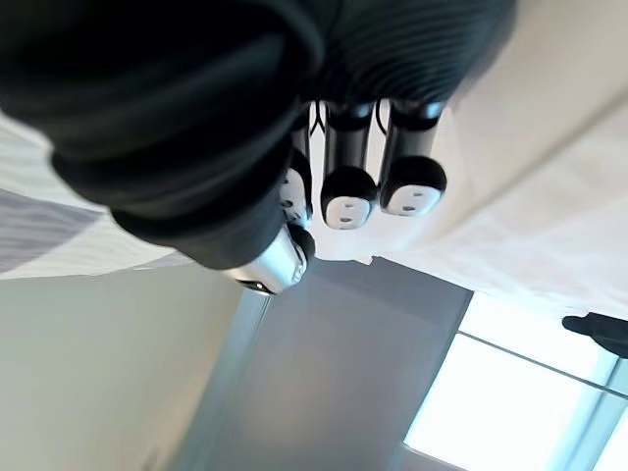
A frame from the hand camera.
1. Estimate the true distance between the spot at pixel (x=468, y=111) and the spot at pixel (x=559, y=131). I need it in cm. Reply in plain English.
In the real scene, the spot at pixel (x=468, y=111) and the spot at pixel (x=559, y=131) are separated by 3.9 centimetres, point to point.
2. Estimate the true distance between the spot at pixel (x=376, y=49) and the spot at pixel (x=537, y=37). I need it in cm. Reply in plain English.
In the real scene, the spot at pixel (x=376, y=49) and the spot at pixel (x=537, y=37) are separated by 6.7 centimetres, point to point.
3. Estimate the true distance between the spot at pixel (x=520, y=59) and the spot at pixel (x=505, y=29). I need it in cm. Reply in plain English.
In the real scene, the spot at pixel (x=520, y=59) and the spot at pixel (x=505, y=29) are separated by 1.5 centimetres, point to point.
4. Work out how far the spot at pixel (x=537, y=37) is from the camera's viewpoint. I need it in cm. Reply in plain English.
From the lens, the spot at pixel (x=537, y=37) is about 9.3 centimetres away.
5. Need to know the nearer one: the spot at pixel (x=505, y=29) or the spot at pixel (x=468, y=111). Reply in plain English.
Of the two, the spot at pixel (x=505, y=29) and the spot at pixel (x=468, y=111), the one nearest the camera is the spot at pixel (x=505, y=29).
6. What's farther from the viewpoint: the spot at pixel (x=376, y=49) or the spot at pixel (x=520, y=59)? Reply in plain English.
Of the spot at pixel (x=376, y=49) and the spot at pixel (x=520, y=59), the more distant from the viewpoint is the spot at pixel (x=520, y=59).
7. Of the spot at pixel (x=301, y=202) and the spot at pixel (x=559, y=131), which one is farther from the camera? Reply in plain English.
Of the spot at pixel (x=559, y=131) and the spot at pixel (x=301, y=202), the more distant from the viewpoint is the spot at pixel (x=559, y=131).
